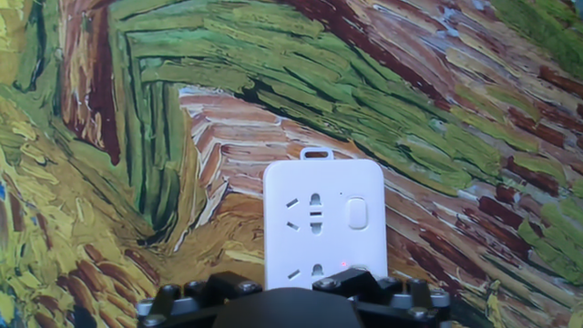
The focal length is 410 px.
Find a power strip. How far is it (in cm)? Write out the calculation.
Pixel: (322, 191)
Endpoints: (264, 219), (384, 216)
Apparent span = √((384 − 264)² + (219 − 216)²) = 120 px
Actual span ≈ 7.2 cm
Distance = focal length × actual span ÷ apparent span = 410 × 7.2 ÷ 120 = 24.6 cm
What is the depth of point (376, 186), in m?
0.246
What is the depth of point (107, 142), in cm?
25.3
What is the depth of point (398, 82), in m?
0.278
